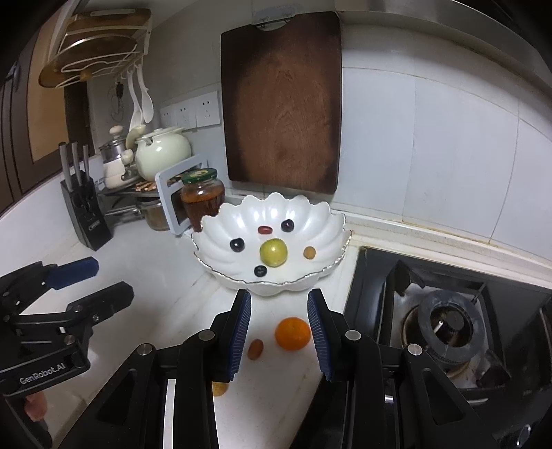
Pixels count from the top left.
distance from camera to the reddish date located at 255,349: 243 millimetres
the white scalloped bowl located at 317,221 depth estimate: 452 millimetres
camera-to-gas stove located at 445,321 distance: 198 millimetres
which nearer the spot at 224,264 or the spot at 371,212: the spot at 224,264
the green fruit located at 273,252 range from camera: 355 millimetres
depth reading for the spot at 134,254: 441 millimetres
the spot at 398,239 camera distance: 424 millimetres
